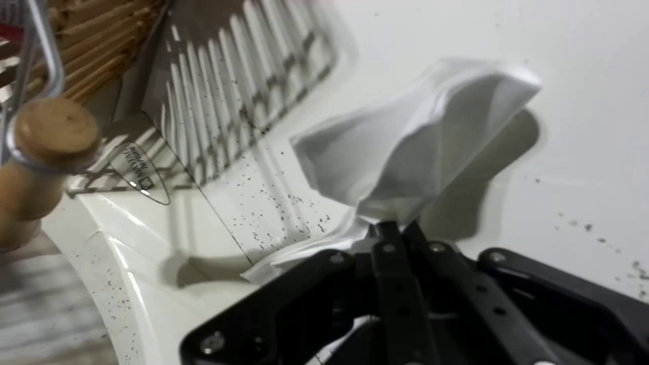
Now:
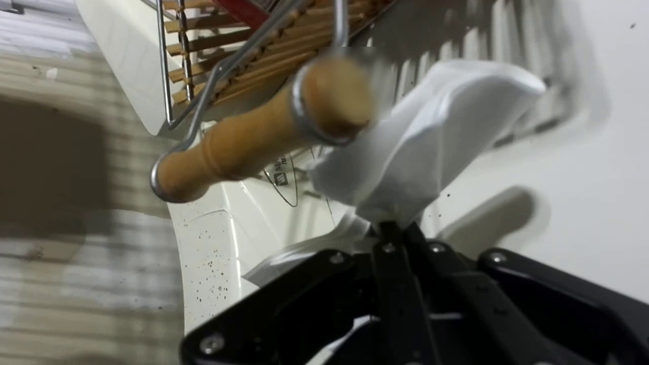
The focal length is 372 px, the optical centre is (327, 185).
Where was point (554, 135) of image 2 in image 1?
[331, 79]
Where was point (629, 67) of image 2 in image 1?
[358, 9]
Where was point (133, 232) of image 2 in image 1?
[45, 277]
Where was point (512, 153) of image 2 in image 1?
[310, 103]
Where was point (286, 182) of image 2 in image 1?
[152, 185]
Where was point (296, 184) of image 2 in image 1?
[163, 182]
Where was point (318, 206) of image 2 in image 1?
[191, 197]
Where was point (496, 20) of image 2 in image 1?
out of view
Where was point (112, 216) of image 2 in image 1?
[15, 269]
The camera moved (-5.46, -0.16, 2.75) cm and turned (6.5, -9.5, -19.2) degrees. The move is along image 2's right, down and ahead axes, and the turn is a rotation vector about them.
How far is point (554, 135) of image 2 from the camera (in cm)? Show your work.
In image 1: (331, 79)
Lens distortion: small
With the camera's turn undone = (331, 79) rotated by (-6.5, 9.5, 19.2) degrees = (419, 138)
Shift in x = 419 - 554 = -135 px
Pixels from centre = 419 - 327 = 92 px
Depth = (focal length · move right - pixels from centre · move ahead) / shift = (372 · (-5.46) - 92 · 2.75) / (-135) = (-2031.12 - 253) / (-135) = -2284.12 / (-135) = 16.9 cm
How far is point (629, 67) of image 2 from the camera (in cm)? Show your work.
In image 1: (358, 9)
Lens distortion: small
With the camera's turn undone = (358, 9) rotated by (-6.5, 9.5, 19.2) degrees = (468, 82)
Shift in x = 468 - 629 = -161 px
Pixels from centre = 468 - 327 = 141 px
Depth = (focal length · move right - pixels from centre · move ahead) / shift = (372 · (-5.46) - 141 · 2.75) / (-161) = (-2031.12 - 387.75) / (-161) = -2418.87 / (-161) = 15.0 cm
